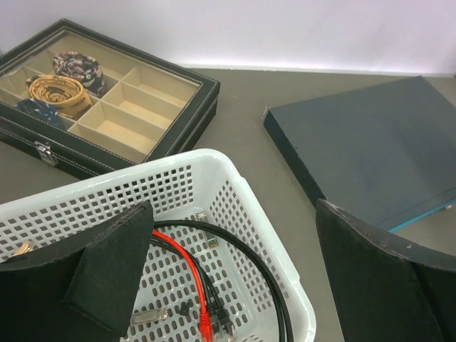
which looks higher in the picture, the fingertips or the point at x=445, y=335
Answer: In the picture, the fingertips appear higher than the point at x=445, y=335.
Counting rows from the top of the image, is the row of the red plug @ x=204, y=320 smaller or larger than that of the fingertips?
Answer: The row number is larger for the red plug @ x=204, y=320.
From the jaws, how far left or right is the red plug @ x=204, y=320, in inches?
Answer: Roughly 1.3 in left for the red plug @ x=204, y=320.
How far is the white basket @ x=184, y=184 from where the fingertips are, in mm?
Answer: About 244 mm straight-line.
